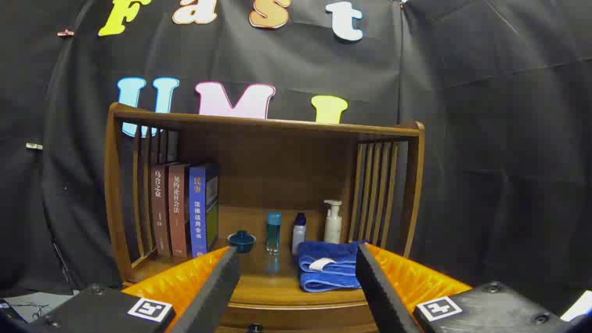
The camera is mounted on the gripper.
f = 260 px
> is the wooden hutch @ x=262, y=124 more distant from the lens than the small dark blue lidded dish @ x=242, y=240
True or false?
False.
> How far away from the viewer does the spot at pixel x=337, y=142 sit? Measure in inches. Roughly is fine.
Roughly 29 in.
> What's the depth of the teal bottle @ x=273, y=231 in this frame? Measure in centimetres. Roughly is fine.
65 cm from the camera.
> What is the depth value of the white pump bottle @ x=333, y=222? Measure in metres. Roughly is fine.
I'd estimate 0.66 m.
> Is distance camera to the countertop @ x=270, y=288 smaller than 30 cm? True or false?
False.
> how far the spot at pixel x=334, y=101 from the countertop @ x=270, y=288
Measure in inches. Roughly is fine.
Around 34 in, point to point.
